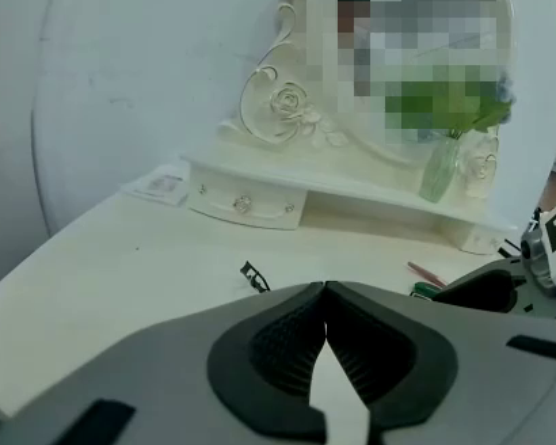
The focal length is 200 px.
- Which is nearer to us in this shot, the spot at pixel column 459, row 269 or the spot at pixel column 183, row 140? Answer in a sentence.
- Between the spot at pixel column 459, row 269 and the spot at pixel column 183, row 140, the one that comes first in depth is the spot at pixel column 459, row 269.
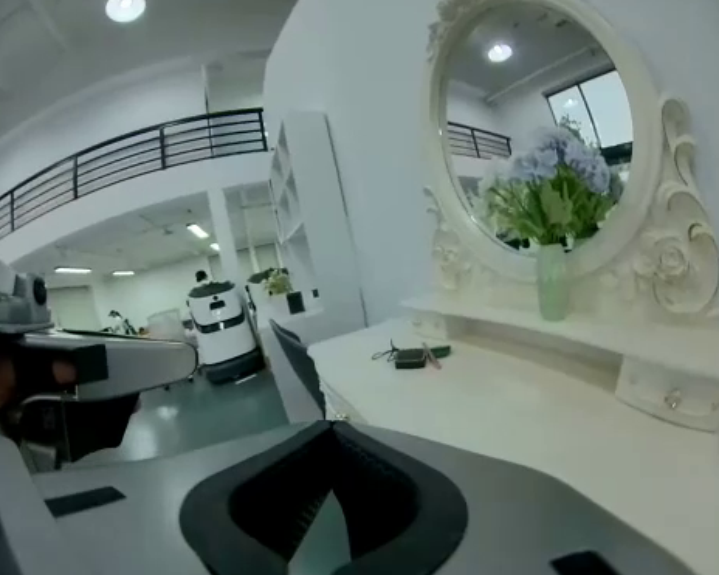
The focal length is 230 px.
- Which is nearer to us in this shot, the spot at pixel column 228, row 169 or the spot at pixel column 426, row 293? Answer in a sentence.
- Between the spot at pixel column 228, row 169 and the spot at pixel column 426, row 293, the one that comes first in depth is the spot at pixel column 426, row 293.
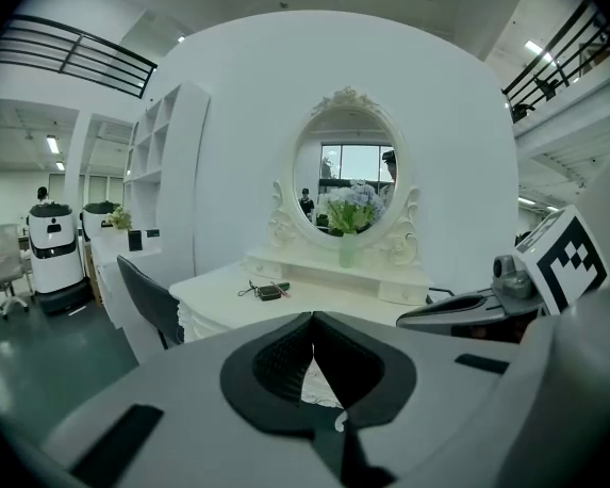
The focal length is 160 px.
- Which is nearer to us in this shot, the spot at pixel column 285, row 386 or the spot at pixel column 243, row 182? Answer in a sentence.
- Between the spot at pixel column 285, row 386 and the spot at pixel column 243, row 182, the one that comes first in depth is the spot at pixel column 285, row 386.
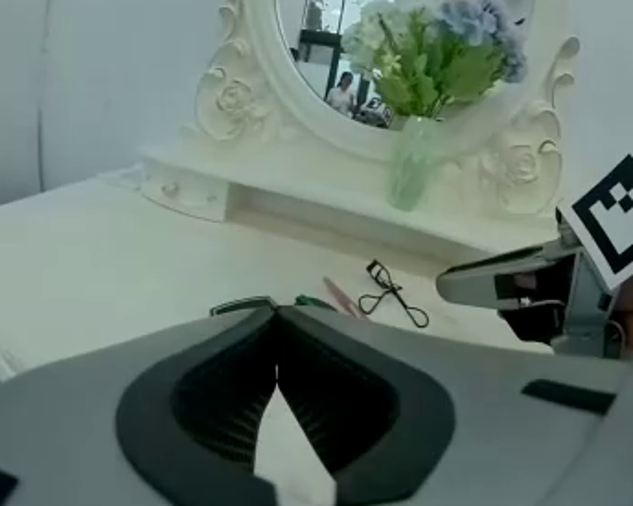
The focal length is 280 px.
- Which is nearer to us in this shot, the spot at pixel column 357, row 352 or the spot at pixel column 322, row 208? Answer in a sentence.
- Between the spot at pixel column 357, row 352 and the spot at pixel column 322, row 208, the one that comes first in depth is the spot at pixel column 357, row 352.
